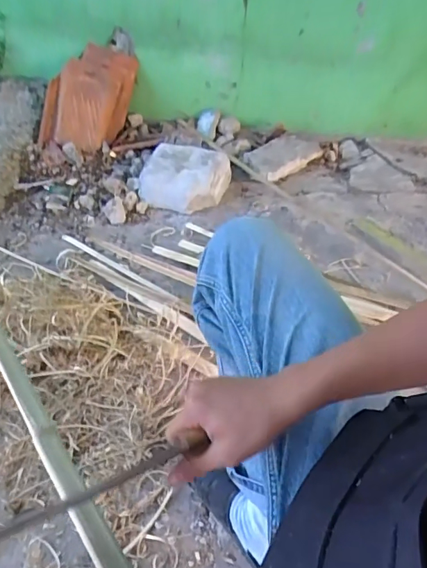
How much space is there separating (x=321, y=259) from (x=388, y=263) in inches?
6.03

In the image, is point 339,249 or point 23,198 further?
point 23,198

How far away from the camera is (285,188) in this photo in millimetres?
1426

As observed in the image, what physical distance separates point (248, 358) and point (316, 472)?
18.0cm

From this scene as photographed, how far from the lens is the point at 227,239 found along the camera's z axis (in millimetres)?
604

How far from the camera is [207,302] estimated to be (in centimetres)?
62.5

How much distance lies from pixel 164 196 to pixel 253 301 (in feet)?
2.90

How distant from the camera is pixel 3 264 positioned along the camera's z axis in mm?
1202

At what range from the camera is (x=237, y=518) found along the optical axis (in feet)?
2.17

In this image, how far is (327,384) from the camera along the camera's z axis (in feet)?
1.35

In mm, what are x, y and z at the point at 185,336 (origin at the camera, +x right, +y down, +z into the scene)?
(-62, 114, 1004)

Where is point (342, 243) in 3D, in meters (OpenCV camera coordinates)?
(0.321, -0.099, 1.199)

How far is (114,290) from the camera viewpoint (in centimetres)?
112.5

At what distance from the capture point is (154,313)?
106.8 cm

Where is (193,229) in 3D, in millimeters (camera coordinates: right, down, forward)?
(-57, -149, 1310)

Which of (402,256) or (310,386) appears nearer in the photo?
(310,386)

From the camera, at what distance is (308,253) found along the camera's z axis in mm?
1198

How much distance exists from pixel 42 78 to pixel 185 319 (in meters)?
1.39

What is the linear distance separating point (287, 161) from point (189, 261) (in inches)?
19.12

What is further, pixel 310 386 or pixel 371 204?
pixel 371 204

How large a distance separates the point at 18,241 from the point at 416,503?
4.132ft

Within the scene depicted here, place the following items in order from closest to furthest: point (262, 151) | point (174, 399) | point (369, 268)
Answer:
1. point (174, 399)
2. point (369, 268)
3. point (262, 151)

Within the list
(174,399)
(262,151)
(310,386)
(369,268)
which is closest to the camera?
(310,386)
